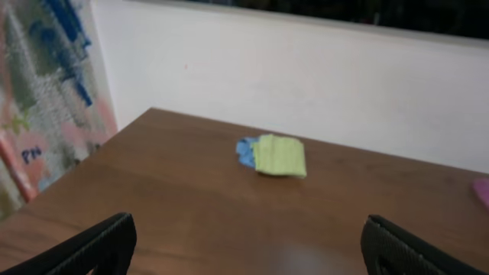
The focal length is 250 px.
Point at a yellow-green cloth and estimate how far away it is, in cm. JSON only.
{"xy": [277, 150], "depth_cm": 71.9}
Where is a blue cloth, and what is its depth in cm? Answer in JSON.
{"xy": [243, 146], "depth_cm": 76.5}
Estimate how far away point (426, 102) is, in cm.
78.0
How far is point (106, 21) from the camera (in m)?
0.91
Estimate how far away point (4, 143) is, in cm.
70.7
